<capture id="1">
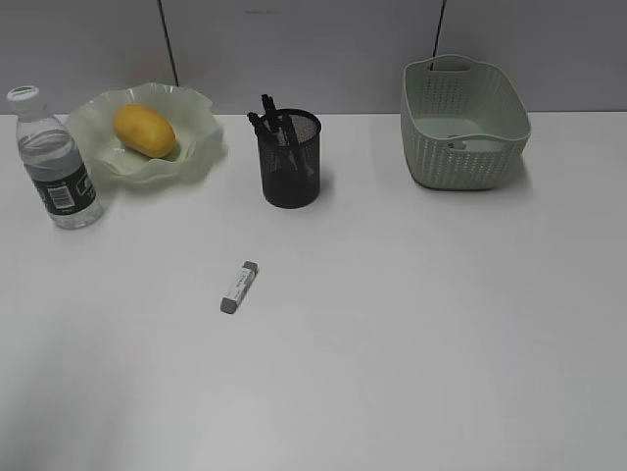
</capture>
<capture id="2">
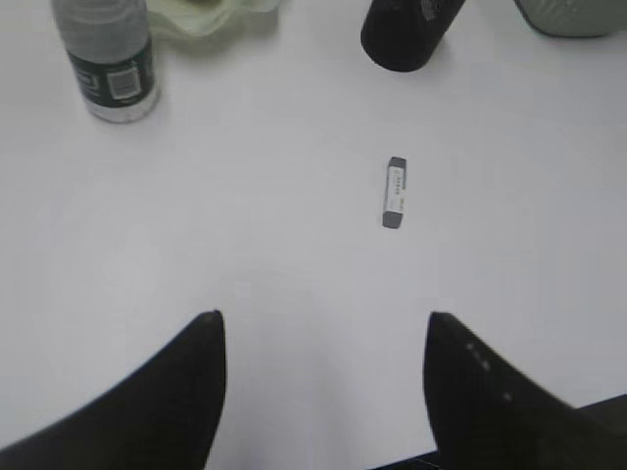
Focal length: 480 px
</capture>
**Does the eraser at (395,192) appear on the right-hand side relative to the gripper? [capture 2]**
Yep

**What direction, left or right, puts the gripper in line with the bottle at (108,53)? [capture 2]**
Left

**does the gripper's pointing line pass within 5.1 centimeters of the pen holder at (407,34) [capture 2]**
Nope

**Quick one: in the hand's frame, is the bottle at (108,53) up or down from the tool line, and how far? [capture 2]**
5.9 centimeters up

